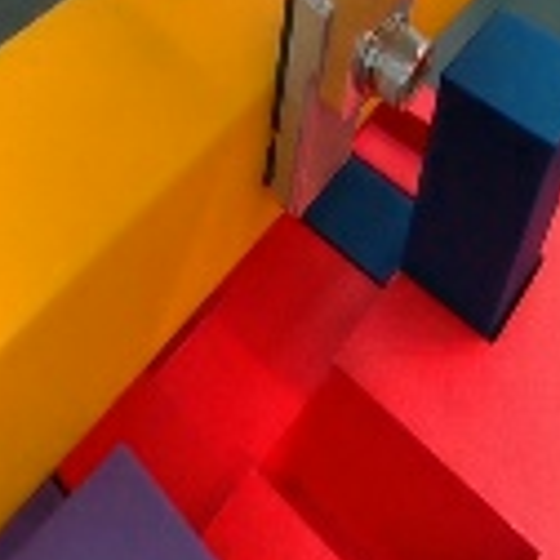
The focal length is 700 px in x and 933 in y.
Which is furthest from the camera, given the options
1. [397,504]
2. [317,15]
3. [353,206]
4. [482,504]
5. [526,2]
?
[526,2]

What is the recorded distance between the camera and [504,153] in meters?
0.176

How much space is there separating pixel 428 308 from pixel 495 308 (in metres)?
0.020

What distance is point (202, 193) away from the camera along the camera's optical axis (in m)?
0.116

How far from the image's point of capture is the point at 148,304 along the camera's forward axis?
0.120 metres

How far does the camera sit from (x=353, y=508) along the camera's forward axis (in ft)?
0.730

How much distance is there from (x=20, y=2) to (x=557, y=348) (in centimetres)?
28.0

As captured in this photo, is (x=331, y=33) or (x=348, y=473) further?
(x=348, y=473)

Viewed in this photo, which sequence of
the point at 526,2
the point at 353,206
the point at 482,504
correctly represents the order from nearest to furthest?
the point at 482,504 < the point at 353,206 < the point at 526,2

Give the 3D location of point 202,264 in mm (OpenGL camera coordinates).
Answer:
(-15, 2, -130)

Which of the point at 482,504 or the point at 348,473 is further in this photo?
the point at 348,473

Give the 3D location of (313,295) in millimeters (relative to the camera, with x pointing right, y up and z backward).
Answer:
(10, -3, -225)

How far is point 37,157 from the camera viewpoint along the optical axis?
0.105 m

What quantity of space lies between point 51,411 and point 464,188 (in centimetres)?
12.1

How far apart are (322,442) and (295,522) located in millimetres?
44

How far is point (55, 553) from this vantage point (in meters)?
0.114

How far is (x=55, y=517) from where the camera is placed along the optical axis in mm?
117

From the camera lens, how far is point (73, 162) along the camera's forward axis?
0.106 m

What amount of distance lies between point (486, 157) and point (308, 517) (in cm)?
10.2

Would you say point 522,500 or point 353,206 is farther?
point 353,206

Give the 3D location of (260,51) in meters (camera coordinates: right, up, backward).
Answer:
(-0.004, 0.030, -0.121)

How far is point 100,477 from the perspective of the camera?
0.396 ft

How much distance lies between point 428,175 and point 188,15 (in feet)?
0.300
